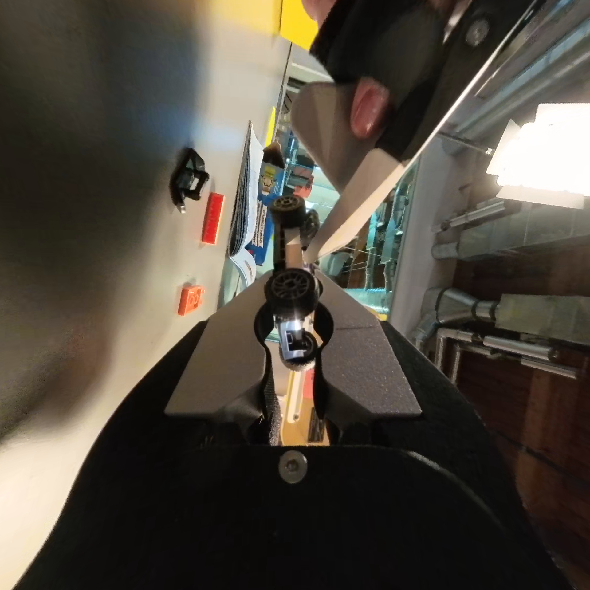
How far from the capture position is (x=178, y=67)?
8.3 centimetres

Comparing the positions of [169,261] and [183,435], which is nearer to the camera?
[183,435]

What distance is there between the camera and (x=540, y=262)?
93.37 inches

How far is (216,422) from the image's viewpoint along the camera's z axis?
6.3 centimetres

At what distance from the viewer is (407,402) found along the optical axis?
0.066 m

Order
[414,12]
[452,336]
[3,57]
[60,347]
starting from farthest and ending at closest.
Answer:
[452,336] → [414,12] → [60,347] → [3,57]

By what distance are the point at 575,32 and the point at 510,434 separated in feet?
10.810

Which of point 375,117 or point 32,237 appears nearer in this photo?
point 32,237

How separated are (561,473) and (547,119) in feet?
8.118

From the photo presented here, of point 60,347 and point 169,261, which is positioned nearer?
point 60,347

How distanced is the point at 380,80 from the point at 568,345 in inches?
101.36

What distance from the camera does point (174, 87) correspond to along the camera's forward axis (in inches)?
3.25

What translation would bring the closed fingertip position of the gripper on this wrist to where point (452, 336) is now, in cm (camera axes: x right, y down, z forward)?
(165.7, 44.5, 245.1)

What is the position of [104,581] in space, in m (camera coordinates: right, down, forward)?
(-0.029, 0.043, 0.037)

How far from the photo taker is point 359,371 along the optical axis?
7.5 cm

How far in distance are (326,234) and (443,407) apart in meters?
0.086

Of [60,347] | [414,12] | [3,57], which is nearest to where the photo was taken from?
[3,57]

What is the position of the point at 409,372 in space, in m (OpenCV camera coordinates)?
(0.034, 0.023, 0.075)

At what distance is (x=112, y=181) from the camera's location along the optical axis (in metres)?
0.062

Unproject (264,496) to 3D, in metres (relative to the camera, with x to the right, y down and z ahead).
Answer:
(-0.006, 0.037, 0.046)

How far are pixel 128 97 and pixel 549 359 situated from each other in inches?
100.47

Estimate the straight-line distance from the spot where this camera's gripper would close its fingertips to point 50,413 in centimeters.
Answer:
11.8

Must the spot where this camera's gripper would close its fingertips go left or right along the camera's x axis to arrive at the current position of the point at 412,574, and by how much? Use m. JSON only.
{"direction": "right", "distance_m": 0.018}

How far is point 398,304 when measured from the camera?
3.113 meters

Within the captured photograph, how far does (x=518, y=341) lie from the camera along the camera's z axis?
1.973 meters

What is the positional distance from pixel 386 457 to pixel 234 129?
214mm

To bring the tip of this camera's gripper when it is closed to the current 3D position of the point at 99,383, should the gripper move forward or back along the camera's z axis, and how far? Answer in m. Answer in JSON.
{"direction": "back", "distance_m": 0.077}
